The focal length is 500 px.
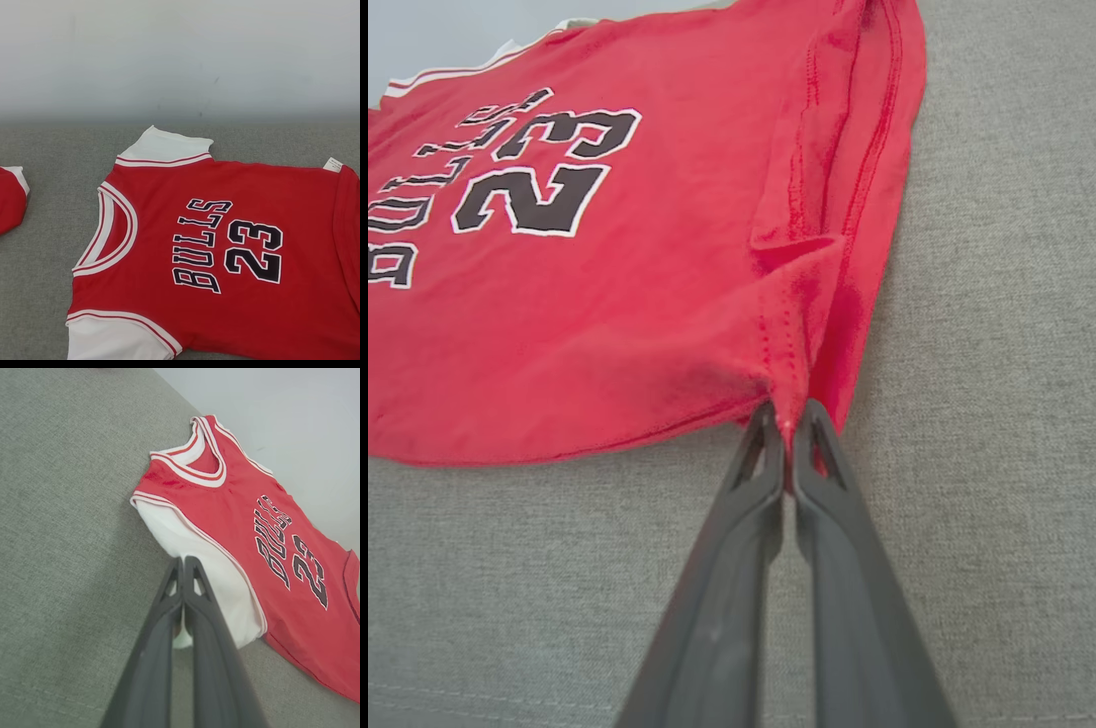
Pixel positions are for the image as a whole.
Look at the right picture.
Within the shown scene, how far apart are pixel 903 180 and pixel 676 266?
95 mm

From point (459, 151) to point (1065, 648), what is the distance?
1.218 feet

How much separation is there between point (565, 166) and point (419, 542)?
0.588 feet

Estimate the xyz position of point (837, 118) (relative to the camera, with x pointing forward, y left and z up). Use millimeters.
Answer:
(219, -46, 107)

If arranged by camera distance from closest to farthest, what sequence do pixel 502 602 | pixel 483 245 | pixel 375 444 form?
1. pixel 502 602
2. pixel 375 444
3. pixel 483 245

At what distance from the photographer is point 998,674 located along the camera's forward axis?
109mm

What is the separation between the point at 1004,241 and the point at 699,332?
0.108 m

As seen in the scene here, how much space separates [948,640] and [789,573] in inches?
1.76

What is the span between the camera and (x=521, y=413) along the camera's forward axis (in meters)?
0.197

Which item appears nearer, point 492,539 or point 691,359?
point 691,359

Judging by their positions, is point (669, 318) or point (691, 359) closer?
point (691, 359)

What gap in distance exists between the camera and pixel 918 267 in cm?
16.8

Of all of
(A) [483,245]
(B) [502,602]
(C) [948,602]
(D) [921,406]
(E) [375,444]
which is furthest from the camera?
(A) [483,245]

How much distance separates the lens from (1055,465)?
124 mm

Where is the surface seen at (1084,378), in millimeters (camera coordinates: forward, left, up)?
(131, -102, -4)

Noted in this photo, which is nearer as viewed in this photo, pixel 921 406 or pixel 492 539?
pixel 921 406

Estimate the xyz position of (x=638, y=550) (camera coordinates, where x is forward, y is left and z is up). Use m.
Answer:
(0.156, 0.029, -0.058)

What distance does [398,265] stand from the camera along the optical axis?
0.889 ft

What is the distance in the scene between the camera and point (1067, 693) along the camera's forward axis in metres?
0.103

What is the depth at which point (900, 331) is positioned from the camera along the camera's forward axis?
159mm

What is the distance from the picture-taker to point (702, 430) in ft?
0.559

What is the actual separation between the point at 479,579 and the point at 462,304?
0.123 m

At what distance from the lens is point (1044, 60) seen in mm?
210
